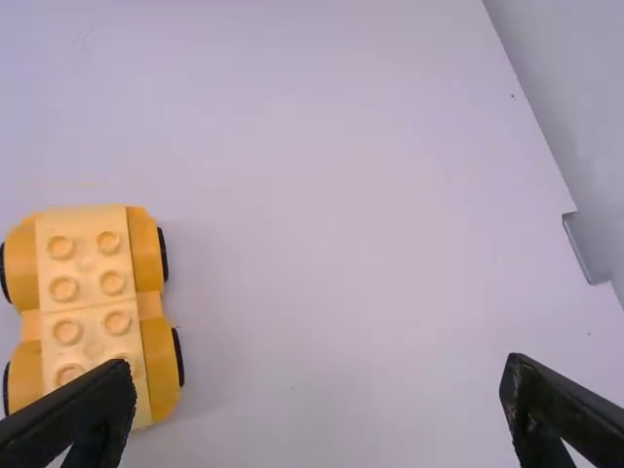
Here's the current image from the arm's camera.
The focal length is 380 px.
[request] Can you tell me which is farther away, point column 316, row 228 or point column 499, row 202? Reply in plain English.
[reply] Seen from the camera, of point column 316, row 228 and point column 499, row 202 the further one is point column 499, row 202.
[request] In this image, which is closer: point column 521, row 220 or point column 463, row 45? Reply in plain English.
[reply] Between point column 521, row 220 and point column 463, row 45, the one closer to the camera is point column 521, row 220.
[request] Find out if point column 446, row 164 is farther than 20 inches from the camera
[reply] No.
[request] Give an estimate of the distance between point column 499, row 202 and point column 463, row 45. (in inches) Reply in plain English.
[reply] In the real scene, point column 499, row 202 and point column 463, row 45 are separated by 6.6 inches, point to point.
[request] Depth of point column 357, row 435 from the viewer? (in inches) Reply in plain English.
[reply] The camera's distance to point column 357, row 435 comes out to 7.9 inches.
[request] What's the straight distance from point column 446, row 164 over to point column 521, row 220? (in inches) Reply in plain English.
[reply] From point column 446, row 164 to point column 521, row 220 it is 3.2 inches.
